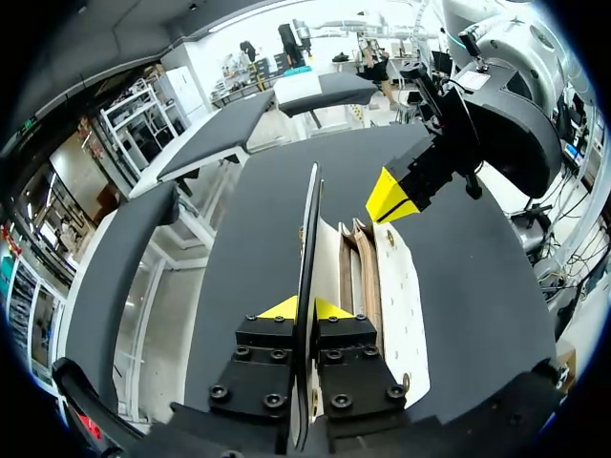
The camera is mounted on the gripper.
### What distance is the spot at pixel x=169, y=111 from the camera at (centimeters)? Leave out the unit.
318.9

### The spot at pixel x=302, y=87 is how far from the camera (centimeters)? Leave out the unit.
121.0

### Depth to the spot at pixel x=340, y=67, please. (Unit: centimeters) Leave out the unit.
361.3

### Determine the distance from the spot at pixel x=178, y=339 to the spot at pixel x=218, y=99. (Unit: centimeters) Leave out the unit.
559.9

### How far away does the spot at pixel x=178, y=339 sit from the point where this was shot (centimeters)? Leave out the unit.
111.2

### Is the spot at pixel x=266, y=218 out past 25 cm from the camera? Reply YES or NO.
YES.

